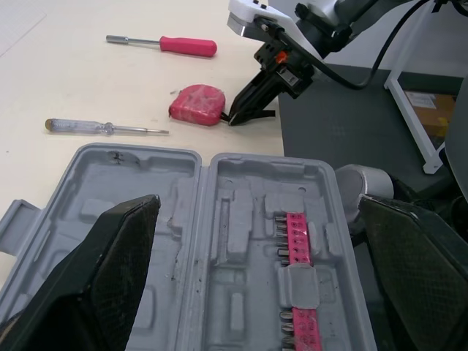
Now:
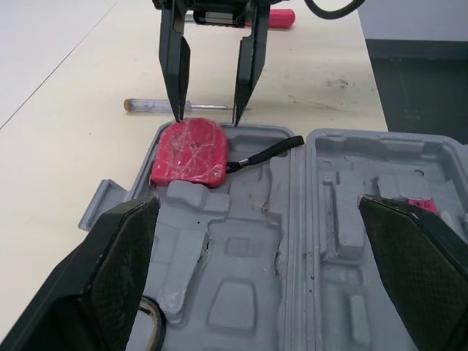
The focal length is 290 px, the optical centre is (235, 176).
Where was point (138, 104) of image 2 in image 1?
[60, 124]
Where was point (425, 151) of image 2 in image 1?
[307, 172]
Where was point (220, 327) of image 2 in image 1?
hidden
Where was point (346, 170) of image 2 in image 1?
[242, 188]
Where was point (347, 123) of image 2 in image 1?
[251, 146]
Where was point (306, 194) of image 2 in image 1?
[204, 210]
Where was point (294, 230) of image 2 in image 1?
[191, 241]
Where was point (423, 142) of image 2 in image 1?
[303, 166]
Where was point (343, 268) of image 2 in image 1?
[229, 271]
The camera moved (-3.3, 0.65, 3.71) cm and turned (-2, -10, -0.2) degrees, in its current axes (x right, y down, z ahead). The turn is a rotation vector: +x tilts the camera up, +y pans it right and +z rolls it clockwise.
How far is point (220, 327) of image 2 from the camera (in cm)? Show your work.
Same point in image 1: hidden, so can't triangulate
Depth ~ 16.4 cm
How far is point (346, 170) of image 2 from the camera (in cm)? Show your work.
Same point in image 1: (242, 188)
Lens distortion: small
With the camera's turn undone = (242, 188) rotated by (2, 10, 0.2) degrees = (293, 178)
Shift in x = 293 - 346 = -53 px
Pixels from centre = 293 - 235 = 58 px
Depth = (focal length * move right - pixels from centre * move ahead) / shift = (290 * (-3.3) - 58 * 3.71) / (-53) = (-957 - 215.18) / (-53) = -1172.18 / (-53) = 22.1 cm
